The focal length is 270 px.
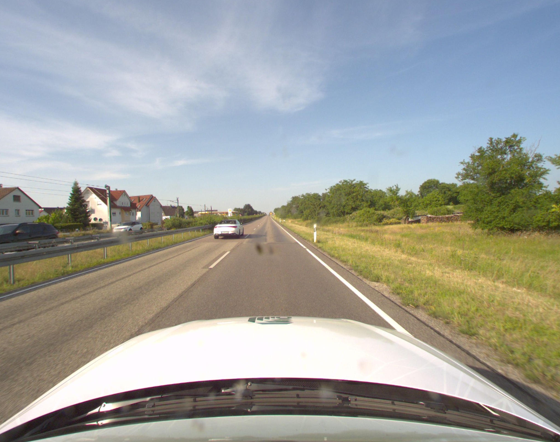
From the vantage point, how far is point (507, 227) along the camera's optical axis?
19.6 m

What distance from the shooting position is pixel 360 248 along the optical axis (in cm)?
1332

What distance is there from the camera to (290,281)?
20.7 ft

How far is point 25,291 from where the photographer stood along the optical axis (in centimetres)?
561

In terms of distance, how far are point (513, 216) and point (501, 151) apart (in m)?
5.72

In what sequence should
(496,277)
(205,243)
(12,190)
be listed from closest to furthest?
(496,277), (205,243), (12,190)

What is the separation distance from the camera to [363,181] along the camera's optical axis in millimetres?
67330

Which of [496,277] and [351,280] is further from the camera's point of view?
[496,277]

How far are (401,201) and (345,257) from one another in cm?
3951

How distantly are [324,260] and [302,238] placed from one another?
32.0 feet

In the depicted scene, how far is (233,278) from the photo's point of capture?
22.0 feet

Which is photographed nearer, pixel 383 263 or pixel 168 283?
pixel 168 283

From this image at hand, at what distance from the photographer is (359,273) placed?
737 centimetres

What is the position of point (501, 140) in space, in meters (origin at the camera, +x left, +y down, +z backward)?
(-16.06, -5.78, -20.24)

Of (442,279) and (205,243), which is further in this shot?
(205,243)

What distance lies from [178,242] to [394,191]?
126 ft

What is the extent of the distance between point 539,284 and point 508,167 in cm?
1435

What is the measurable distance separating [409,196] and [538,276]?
39.9m

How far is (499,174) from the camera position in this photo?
18.0m

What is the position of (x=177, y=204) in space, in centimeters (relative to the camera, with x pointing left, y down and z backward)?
(2698, -432, -6845)

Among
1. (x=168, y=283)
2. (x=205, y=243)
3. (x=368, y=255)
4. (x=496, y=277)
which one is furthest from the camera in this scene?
(x=205, y=243)

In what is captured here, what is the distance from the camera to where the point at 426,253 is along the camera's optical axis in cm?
1371

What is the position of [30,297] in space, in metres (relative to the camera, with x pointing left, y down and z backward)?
(5.03, 1.53, -5.14)
